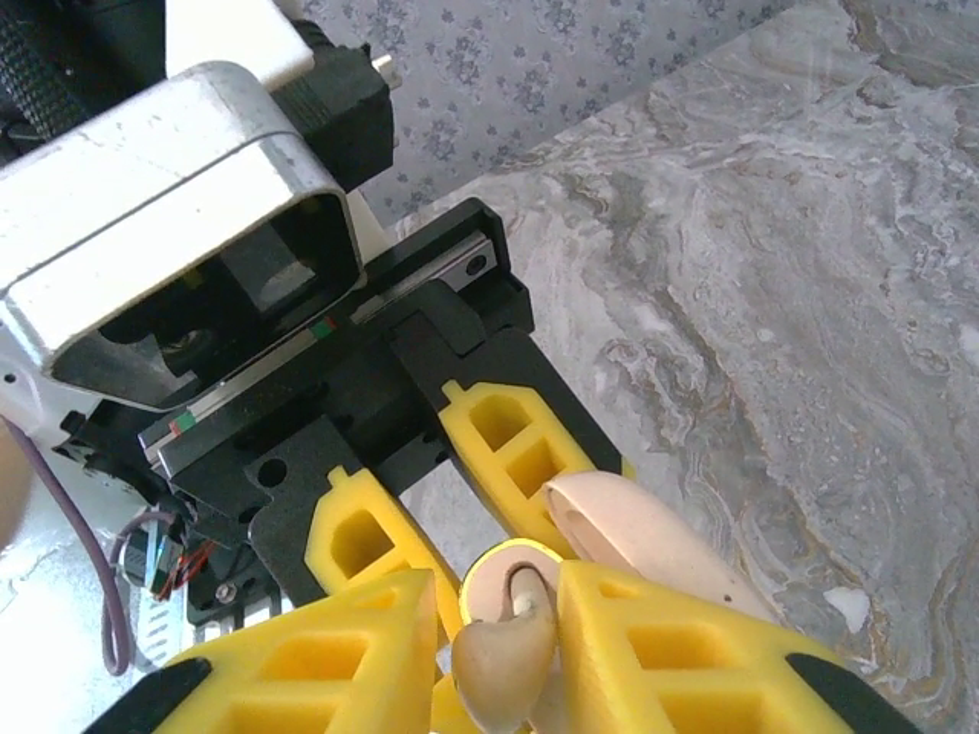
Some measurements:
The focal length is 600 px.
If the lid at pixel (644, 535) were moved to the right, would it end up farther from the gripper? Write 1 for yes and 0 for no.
1
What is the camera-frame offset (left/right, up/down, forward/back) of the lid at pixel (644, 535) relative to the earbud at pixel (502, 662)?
0.022 metres right / 0.016 metres up / 0.008 metres forward.
